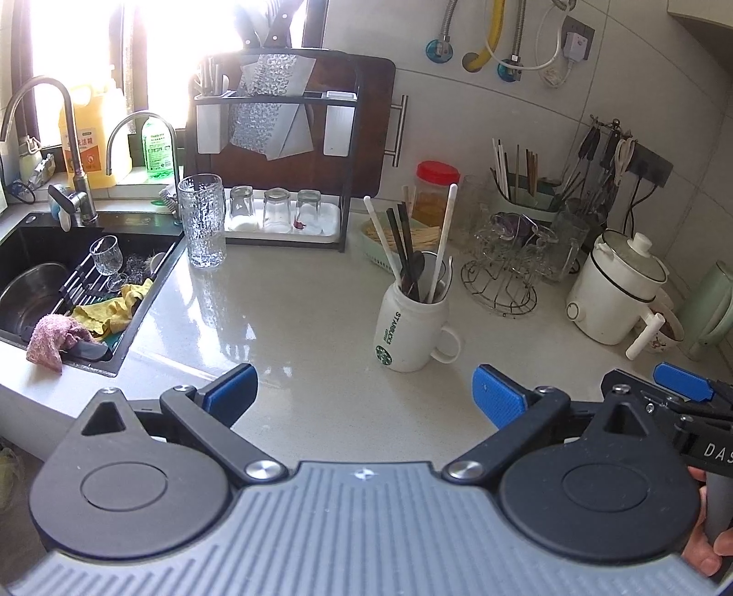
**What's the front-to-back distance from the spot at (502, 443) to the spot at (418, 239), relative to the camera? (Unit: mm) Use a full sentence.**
The front-to-back separation from the spot at (502, 443) back to the spot at (418, 239) is 554 mm.

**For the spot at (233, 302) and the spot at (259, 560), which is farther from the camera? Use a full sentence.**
Comparing how far the spot at (233, 302) and the spot at (259, 560) are from the camera, the farther is the spot at (233, 302).

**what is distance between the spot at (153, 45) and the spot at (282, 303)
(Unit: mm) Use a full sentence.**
The 3D distance between the spot at (153, 45) and the spot at (282, 303) comes to 766 mm.

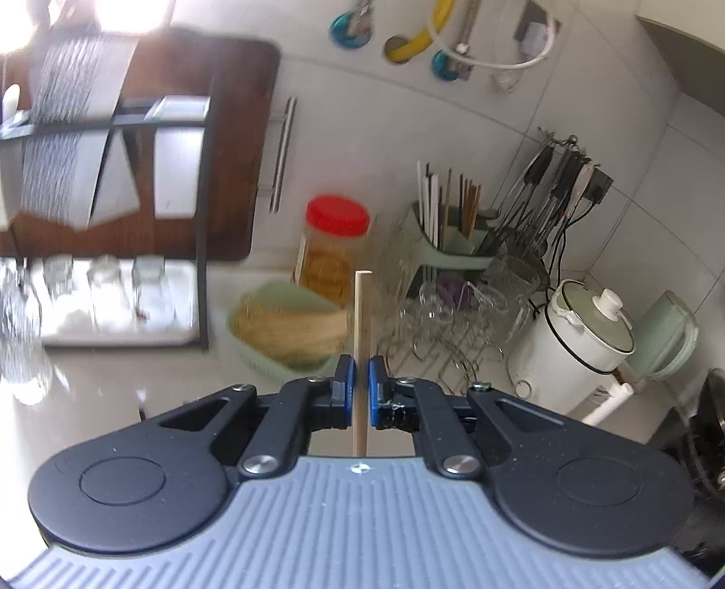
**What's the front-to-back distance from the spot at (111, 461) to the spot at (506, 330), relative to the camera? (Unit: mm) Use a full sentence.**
The front-to-back separation from the spot at (111, 461) back to the spot at (506, 330) is 467 mm.

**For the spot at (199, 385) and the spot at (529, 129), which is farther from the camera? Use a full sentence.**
Comparing how far the spot at (199, 385) and the spot at (529, 129) are from the camera, the farther is the spot at (529, 129).

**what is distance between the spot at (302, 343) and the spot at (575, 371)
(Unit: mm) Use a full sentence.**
The 3D distance between the spot at (302, 343) and the spot at (575, 371) comes to 401 mm.

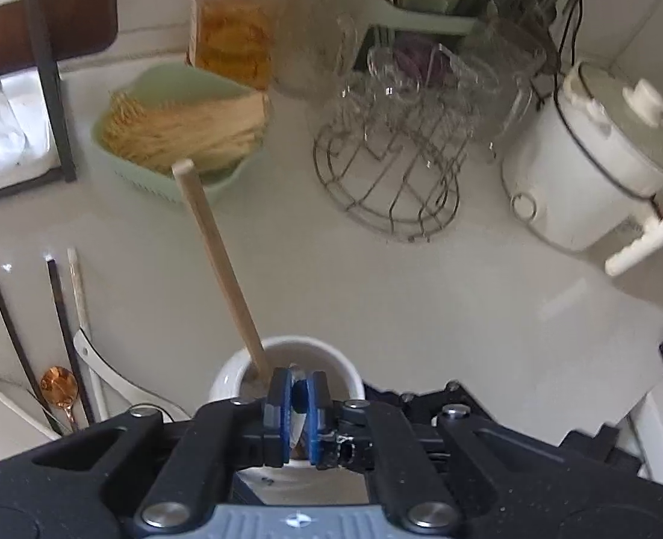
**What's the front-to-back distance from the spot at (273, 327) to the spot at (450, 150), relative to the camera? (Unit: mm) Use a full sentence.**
The front-to-back separation from the spot at (273, 327) back to the spot at (450, 150) is 165 mm.

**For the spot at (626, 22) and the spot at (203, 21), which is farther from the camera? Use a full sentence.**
Comparing how far the spot at (626, 22) and the spot at (203, 21) are from the camera, the farther is the spot at (626, 22).

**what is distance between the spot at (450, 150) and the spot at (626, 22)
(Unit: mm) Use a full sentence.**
The 3D distance between the spot at (450, 150) and the spot at (626, 22) comes to 699 mm.

